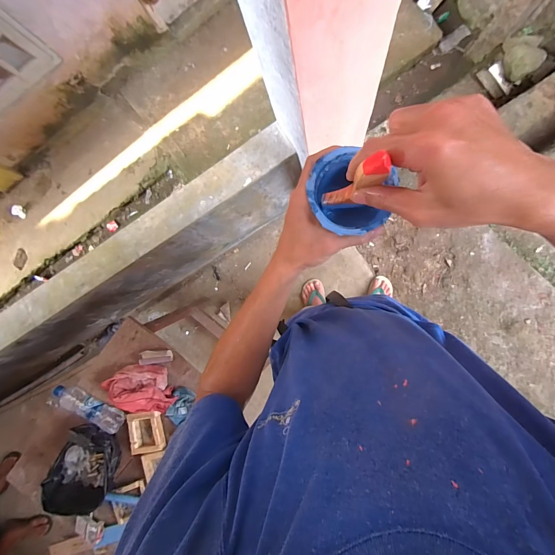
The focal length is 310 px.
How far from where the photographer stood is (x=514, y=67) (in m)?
1.524

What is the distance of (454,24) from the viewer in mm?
1840

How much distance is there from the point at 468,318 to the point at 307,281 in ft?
2.352

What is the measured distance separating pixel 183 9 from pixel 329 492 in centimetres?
262.2

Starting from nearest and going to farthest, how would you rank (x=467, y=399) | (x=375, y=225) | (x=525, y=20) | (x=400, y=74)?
1. (x=467, y=399)
2. (x=375, y=225)
3. (x=525, y=20)
4. (x=400, y=74)

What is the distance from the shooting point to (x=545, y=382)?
4.173ft

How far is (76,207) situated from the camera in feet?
6.958

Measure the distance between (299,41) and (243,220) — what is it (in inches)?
34.10

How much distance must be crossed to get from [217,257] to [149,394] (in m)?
0.716

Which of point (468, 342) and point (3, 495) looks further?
point (3, 495)

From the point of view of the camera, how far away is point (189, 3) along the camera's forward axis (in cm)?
195.8

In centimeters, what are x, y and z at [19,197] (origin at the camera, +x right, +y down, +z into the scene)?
(-184.1, -57.0, 220.5)

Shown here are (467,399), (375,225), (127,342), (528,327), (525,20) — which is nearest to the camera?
(467,399)

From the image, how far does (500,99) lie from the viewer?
5.316 feet

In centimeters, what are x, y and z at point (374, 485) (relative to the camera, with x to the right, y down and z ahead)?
(6.6, 14.3, 21.2)

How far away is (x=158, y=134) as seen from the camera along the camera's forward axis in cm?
210.8

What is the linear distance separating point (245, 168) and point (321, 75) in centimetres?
46.3

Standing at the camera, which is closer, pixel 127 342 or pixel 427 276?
pixel 127 342

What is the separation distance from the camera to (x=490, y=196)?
216mm

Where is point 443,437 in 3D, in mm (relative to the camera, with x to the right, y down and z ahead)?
(125, 121, 233)

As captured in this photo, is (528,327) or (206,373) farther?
(528,327)

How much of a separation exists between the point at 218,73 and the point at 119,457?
215.1 cm

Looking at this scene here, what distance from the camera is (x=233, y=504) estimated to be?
230 millimetres
